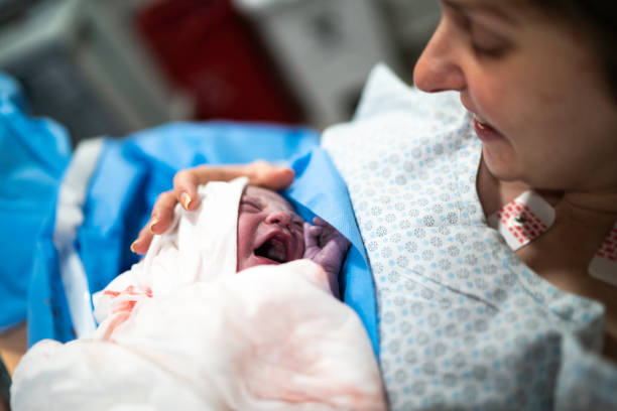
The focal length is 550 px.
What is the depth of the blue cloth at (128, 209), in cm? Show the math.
Opposite edges: (29, 282), (374, 289)
True span ≈ 26.9 cm
Span in pixels = √((374 - 29)² + (289 - 282)²) = 345 px
Distance from the camera = focal length × true span / span in pixels = 550 × 26.9 / 345 = 42.9 cm
